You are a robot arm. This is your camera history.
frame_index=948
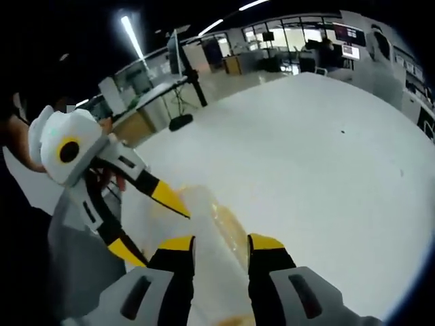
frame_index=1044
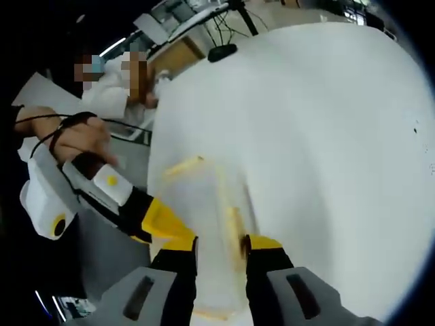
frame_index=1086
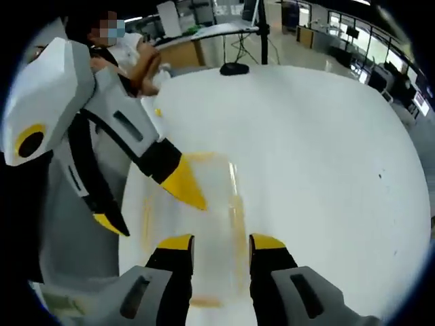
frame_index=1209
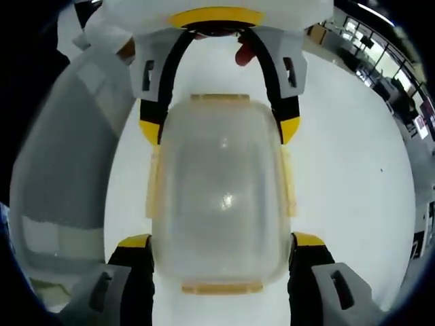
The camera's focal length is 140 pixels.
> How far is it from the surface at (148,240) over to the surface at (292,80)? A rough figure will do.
16 cm.
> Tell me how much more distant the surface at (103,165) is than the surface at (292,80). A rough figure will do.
12 cm.
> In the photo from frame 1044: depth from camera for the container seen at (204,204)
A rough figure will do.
22 cm.
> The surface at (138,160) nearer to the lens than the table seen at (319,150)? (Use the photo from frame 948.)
Yes.
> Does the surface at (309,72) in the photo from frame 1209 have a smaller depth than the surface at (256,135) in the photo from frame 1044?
No.
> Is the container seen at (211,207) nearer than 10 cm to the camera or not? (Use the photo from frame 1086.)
No.
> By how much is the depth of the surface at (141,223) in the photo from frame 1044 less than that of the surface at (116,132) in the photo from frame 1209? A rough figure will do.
14 cm.
